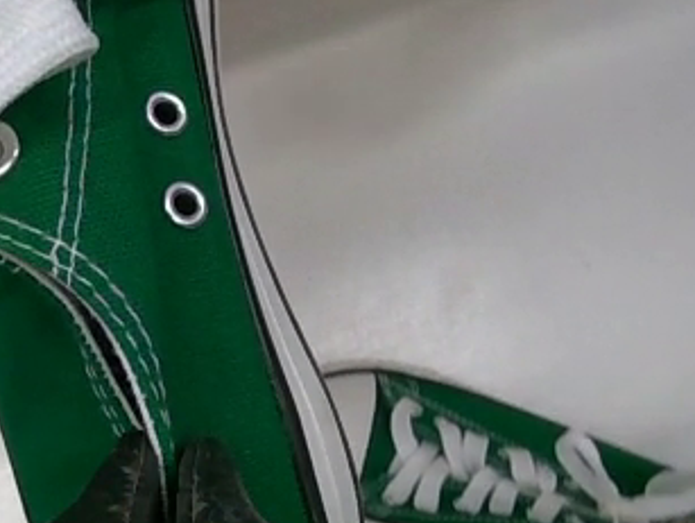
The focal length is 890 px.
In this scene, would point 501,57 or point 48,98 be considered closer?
point 48,98

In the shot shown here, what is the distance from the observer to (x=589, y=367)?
532 mm

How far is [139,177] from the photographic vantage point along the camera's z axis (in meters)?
0.151

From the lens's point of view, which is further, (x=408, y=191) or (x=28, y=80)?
(x=408, y=191)

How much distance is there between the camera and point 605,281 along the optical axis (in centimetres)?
54.7

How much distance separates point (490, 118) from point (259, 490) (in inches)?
17.52

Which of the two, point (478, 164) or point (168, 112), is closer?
point (168, 112)

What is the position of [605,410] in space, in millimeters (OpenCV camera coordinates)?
(145, 86, 526)

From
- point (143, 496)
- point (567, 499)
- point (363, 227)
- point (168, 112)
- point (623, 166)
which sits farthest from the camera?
point (623, 166)

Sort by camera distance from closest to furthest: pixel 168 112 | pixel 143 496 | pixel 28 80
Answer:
pixel 143 496 < pixel 28 80 < pixel 168 112

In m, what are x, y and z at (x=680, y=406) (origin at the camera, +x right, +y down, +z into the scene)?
(0.188, 0.084, 0.534)

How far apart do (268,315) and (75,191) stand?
41 mm

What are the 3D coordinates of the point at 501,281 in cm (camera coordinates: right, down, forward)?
(8.8, 1.3, 53.8)

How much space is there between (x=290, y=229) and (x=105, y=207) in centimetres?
38.2

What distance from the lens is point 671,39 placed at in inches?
23.50

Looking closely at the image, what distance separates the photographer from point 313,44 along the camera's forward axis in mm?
561

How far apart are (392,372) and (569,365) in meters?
0.112

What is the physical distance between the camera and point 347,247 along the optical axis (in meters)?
0.529

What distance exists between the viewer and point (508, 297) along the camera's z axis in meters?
0.536

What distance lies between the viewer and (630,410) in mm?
528

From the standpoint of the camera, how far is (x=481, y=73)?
1.876 ft

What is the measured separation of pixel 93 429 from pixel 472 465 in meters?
0.327

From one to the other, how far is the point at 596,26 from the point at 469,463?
29.8 cm
